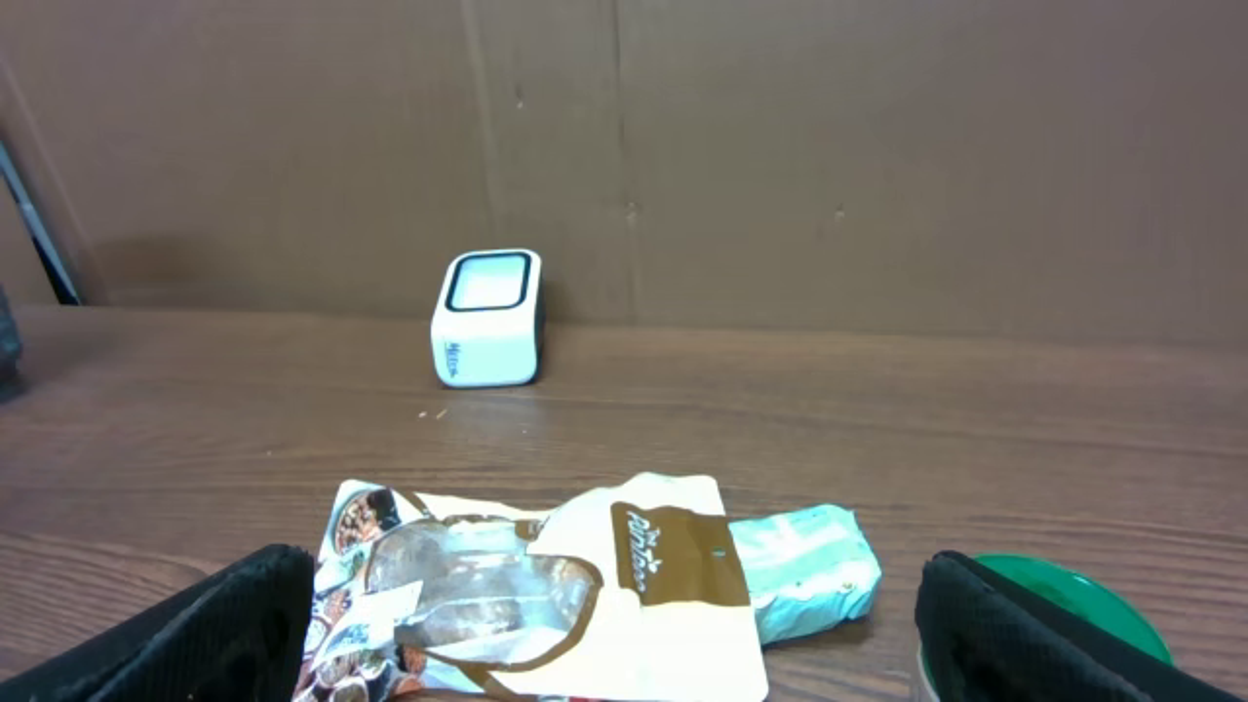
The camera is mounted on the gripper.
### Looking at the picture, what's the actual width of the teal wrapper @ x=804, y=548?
6.1 centimetres.

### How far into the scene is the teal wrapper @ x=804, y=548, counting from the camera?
31.5 centimetres.

